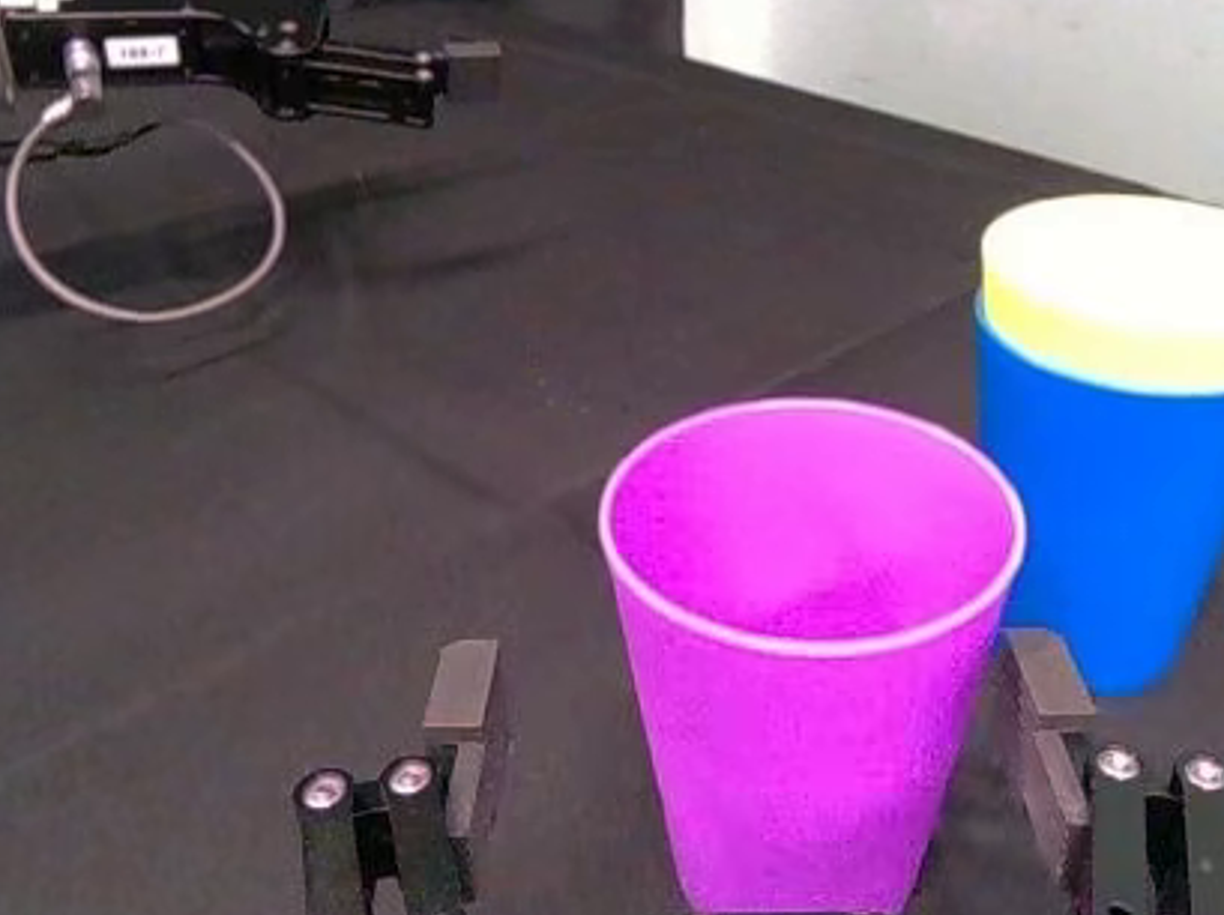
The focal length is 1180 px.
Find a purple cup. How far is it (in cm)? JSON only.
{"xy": [815, 557], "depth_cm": 21.6}
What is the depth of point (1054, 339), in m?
0.206
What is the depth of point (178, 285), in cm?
44.8
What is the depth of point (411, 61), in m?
0.374
